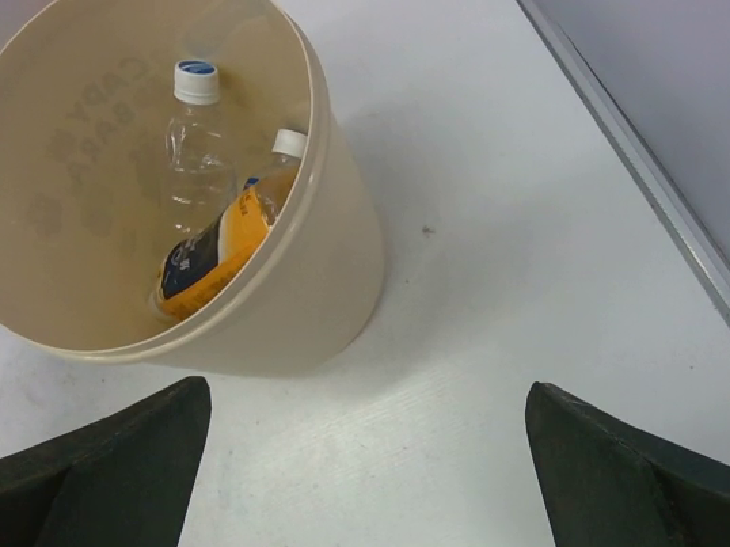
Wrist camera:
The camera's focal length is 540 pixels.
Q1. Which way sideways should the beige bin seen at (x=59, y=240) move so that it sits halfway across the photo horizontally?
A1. Right.

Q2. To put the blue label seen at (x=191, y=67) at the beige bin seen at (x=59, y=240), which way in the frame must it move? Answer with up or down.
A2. Down.

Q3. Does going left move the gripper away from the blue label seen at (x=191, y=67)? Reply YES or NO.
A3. NO.

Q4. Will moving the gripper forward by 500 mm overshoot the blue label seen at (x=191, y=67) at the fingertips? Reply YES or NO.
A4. YES.

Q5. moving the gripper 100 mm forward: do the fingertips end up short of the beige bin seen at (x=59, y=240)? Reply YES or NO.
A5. YES.

